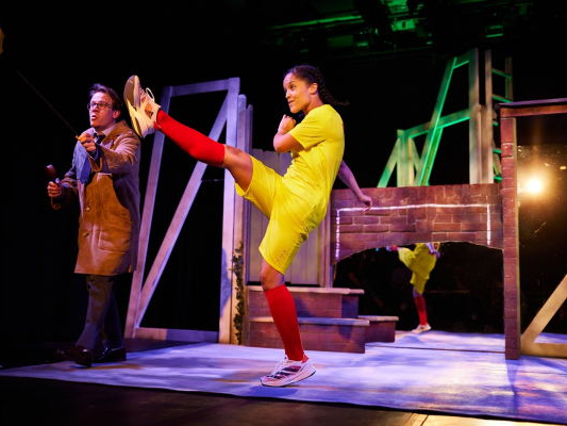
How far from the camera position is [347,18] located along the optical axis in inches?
301

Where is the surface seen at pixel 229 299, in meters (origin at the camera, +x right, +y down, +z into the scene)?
(-0.56, 0.89, 5.61)

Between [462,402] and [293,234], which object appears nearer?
[462,402]

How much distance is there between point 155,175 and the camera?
6205 mm

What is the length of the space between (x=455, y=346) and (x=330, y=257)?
155 centimetres

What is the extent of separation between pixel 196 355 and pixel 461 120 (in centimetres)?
510

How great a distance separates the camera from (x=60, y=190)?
3.64m

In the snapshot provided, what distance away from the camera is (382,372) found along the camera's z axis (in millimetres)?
3595

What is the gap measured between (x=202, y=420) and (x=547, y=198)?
573 centimetres

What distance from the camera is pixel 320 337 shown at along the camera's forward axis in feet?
16.6

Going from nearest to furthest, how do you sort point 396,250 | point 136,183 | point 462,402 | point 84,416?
1. point 84,416
2. point 462,402
3. point 136,183
4. point 396,250

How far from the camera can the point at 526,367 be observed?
404 centimetres

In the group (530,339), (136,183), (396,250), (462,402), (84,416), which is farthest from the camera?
(396,250)

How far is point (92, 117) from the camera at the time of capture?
12.6ft

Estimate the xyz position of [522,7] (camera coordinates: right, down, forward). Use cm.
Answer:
(306, -262, 707)

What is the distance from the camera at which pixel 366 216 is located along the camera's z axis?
5.57 meters

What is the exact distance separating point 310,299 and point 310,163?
2591mm

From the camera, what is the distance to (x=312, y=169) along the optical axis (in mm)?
3136

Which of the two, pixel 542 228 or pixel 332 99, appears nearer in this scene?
pixel 332 99

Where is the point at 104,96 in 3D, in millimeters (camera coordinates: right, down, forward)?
(-1273, -830, 3867)

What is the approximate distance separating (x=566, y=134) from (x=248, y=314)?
384 centimetres

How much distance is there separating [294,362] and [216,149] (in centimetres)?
124

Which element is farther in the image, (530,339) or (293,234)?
(530,339)
